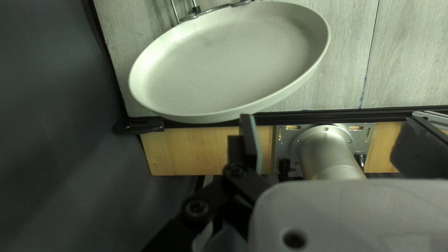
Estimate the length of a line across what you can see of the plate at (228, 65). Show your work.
True size: about 23.6 cm
Opposite edges: (130, 92), (330, 32)
Size in pixels = sqrt((330 - 130)^2 + (92 - 32)^2) = 209 px
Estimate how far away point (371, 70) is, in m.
0.439
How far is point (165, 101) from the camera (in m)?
0.298
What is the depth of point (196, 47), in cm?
38.2
